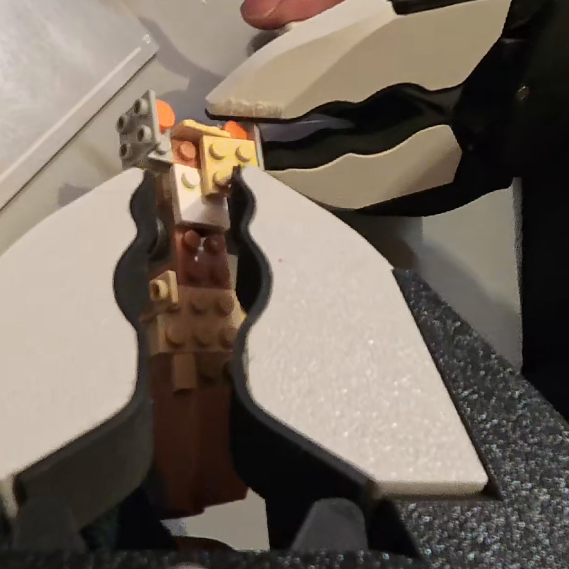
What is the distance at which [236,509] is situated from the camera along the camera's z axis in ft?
0.587

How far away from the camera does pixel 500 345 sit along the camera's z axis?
333mm

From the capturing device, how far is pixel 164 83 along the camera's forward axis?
0.196 meters

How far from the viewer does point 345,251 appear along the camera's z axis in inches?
4.00

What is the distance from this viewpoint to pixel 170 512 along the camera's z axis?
0.406 ft

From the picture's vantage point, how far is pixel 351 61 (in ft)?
0.492

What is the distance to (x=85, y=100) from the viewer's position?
0.166 m

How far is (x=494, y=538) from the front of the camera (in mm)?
65

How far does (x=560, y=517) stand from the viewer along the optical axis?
68 mm
